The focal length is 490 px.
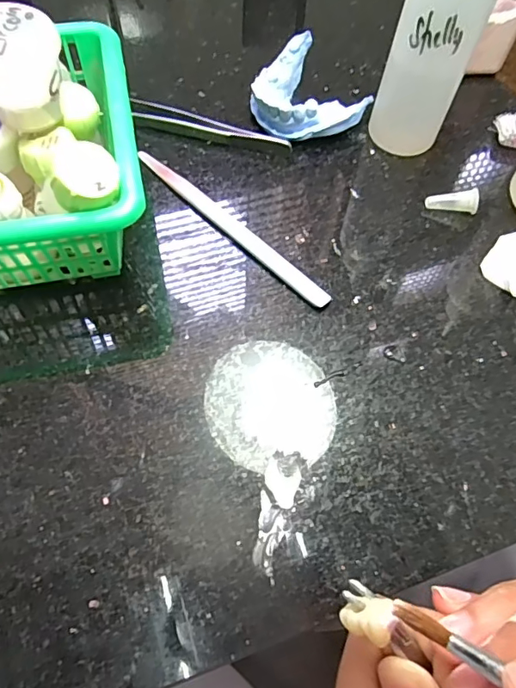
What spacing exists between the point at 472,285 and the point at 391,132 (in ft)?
0.34

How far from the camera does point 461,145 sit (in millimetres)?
295

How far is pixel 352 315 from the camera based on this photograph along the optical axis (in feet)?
0.78

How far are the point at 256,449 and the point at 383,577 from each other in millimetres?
67

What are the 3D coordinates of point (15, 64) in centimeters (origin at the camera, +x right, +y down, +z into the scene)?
(-9.2, -10.6, 18.7)

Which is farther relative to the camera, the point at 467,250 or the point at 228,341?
the point at 467,250

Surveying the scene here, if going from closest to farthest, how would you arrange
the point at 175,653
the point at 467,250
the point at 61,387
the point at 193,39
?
the point at 175,653
the point at 61,387
the point at 467,250
the point at 193,39

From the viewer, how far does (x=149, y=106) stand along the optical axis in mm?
294

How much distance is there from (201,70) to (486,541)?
309mm

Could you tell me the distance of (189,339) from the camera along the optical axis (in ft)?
0.75

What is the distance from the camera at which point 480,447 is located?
209 mm

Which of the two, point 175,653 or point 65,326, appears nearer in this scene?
point 175,653

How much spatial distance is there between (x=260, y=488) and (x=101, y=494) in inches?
2.45

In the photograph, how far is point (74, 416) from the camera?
20.8cm

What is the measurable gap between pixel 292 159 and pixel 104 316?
0.462ft

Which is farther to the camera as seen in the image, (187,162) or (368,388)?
(187,162)

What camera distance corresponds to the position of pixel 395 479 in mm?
201

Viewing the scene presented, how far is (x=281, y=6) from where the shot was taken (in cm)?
46.9

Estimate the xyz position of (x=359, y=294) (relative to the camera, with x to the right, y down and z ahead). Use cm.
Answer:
(4.9, -2.4, 24.2)

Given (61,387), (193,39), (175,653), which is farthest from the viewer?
(193,39)

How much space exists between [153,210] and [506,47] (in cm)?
24.4

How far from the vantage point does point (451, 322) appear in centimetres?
23.7

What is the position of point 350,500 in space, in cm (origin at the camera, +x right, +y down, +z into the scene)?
(3.7, 6.2, 19.7)
